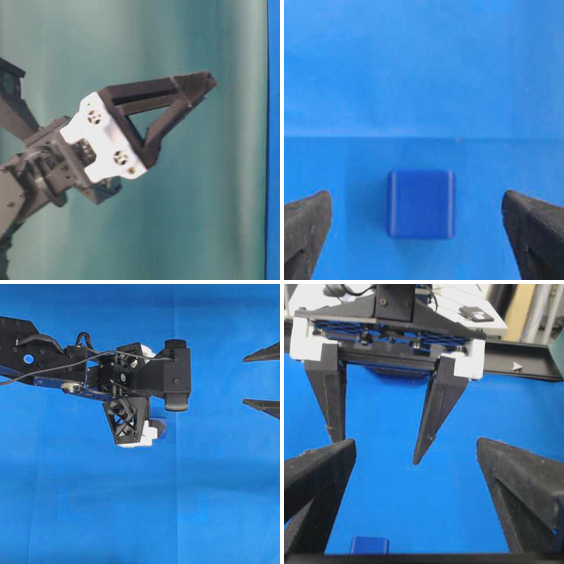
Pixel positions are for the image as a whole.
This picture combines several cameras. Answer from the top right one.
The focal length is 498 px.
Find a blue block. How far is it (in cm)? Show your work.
Position in the image: (420, 204)
Edge pixels: (420, 170), (420, 238)
Size in pixels = 238 − 170 = 68 px
Real size ≈ 4.1 cm
Distance from the camera = focal length × real size / size in pixels = 498 × 4.1 / 68 = 30.0 cm
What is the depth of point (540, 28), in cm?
34.2
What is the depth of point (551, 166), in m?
0.34
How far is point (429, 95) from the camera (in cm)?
34.1
